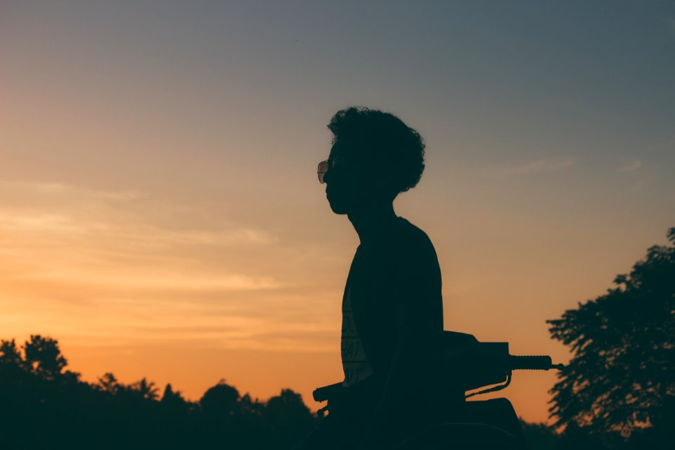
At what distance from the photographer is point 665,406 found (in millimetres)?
37250

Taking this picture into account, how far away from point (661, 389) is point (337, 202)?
3837cm

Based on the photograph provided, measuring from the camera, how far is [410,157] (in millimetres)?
3805

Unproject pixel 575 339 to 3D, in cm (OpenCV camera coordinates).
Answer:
(1176, 568, 3991)

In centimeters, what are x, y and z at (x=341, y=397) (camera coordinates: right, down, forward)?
(2, 72, 338)

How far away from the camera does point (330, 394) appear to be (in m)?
3.51

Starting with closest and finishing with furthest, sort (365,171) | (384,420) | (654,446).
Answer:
(384,420) → (365,171) → (654,446)

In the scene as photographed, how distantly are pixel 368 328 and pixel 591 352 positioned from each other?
126 ft

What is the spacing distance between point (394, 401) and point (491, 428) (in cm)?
42

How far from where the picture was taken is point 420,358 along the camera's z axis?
2994 mm

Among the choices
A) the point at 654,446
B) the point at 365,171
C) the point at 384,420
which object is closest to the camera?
the point at 384,420

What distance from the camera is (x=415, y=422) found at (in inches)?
118

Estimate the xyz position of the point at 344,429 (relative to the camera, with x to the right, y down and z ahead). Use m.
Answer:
(0.03, 0.85, 3.36)

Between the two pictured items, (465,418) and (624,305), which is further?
(624,305)

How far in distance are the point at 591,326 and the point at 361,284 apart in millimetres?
38876

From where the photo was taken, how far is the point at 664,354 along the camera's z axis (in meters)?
38.7

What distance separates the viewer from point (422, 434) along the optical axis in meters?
2.97

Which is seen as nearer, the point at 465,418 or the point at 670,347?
the point at 465,418

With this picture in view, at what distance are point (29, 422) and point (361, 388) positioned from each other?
8085 cm

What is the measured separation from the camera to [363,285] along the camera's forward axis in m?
3.35

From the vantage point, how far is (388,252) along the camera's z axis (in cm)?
328

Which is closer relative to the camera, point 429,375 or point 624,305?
point 429,375

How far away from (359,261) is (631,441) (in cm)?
3839
